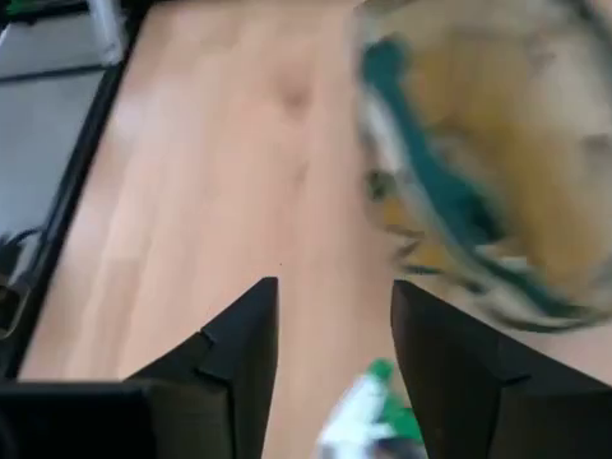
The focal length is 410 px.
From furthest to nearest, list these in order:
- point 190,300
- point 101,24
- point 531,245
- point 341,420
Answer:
point 101,24
point 190,300
point 341,420
point 531,245

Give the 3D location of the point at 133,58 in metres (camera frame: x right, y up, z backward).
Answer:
(-0.210, 0.208, -0.495)

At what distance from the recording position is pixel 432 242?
0.208m

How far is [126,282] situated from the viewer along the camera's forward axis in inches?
14.10

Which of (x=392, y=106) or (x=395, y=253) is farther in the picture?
(x=395, y=253)

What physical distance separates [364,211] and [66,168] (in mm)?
316

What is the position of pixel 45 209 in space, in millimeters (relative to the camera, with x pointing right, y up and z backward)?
(-264, 20, -411)

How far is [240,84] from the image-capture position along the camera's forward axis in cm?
43.9

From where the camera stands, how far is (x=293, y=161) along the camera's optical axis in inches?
14.94

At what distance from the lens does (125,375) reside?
1.051 ft

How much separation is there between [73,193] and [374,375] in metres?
0.342

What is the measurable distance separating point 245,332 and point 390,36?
208 millimetres

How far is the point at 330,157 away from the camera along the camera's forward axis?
374 mm

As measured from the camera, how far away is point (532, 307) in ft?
0.572

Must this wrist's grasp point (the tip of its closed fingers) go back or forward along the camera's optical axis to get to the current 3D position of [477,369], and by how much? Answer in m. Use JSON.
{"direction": "back", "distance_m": 0.045}

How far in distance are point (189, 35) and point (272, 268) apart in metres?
0.329

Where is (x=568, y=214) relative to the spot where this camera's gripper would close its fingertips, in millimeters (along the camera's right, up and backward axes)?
(110, 25, -79)

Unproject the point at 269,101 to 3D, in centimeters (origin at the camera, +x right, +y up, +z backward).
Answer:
(-3.7, 13.0, -41.9)

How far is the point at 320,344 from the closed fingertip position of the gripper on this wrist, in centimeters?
20.4

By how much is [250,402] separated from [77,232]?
387mm

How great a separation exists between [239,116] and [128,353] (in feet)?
0.801

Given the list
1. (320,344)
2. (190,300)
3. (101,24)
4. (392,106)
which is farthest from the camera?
(101,24)

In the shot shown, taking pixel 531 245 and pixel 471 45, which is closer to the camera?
pixel 531 245

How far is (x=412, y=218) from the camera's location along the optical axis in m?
0.218

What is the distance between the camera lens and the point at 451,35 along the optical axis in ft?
0.754

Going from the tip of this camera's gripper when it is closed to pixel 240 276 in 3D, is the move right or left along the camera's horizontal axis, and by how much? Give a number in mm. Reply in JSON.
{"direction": "left", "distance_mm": 63}
